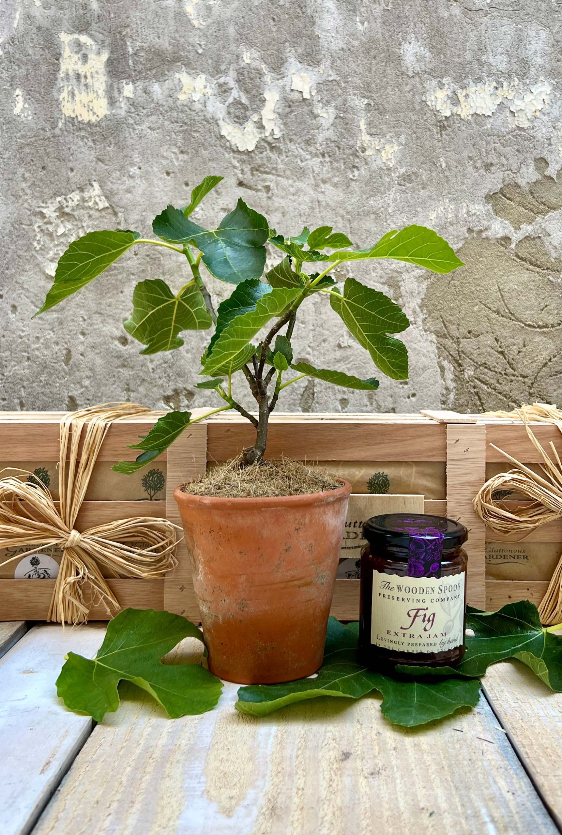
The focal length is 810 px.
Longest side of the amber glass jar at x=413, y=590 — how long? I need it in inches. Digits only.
3.7
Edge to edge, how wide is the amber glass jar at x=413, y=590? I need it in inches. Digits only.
2.6
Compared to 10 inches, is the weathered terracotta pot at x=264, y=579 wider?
no
